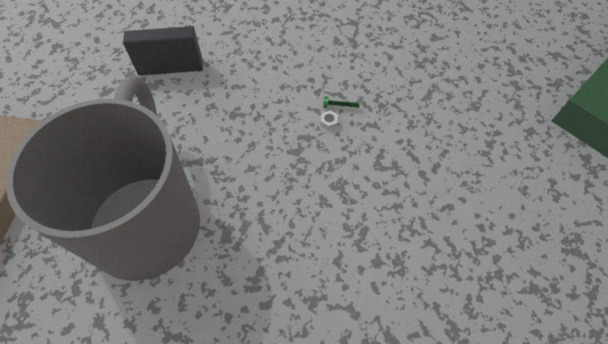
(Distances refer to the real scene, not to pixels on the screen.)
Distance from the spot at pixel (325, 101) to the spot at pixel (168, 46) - 13.0 centimetres
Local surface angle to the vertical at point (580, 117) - 0 degrees
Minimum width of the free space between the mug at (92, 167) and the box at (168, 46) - 5.7 centimetres
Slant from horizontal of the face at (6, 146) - 0 degrees
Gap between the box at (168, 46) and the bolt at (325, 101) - 10.6 centimetres
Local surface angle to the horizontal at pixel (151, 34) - 0 degrees
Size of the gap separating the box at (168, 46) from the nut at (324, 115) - 11.1 centimetres
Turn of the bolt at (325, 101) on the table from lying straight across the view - 6 degrees
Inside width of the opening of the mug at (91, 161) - 7.5 centimetres
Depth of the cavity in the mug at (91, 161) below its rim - 8.4 centimetres
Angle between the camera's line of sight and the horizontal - 61 degrees
